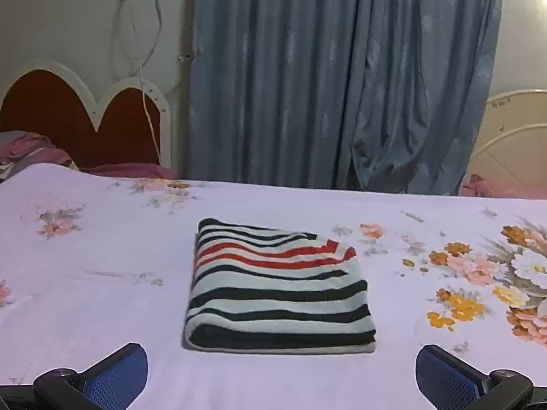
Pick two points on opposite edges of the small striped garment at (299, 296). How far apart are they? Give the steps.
Physical span ~ 22.7 cm
Opposite edges: (190, 282), (368, 306)
Span in pixels = sqrt((368 - 190)**2 + (306 - 282)**2) = 180 px
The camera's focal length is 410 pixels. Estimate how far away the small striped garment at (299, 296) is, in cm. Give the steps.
Depth = focal length * physical span / span in pixels = 410 * 22.7 / 180 = 51.7 cm
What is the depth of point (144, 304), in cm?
50.9
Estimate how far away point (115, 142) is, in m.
1.873
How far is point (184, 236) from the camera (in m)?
0.691
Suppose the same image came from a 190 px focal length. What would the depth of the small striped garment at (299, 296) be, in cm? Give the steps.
Depth = focal length * physical span / span in pixels = 190 * 22.7 / 180 = 24.0 cm
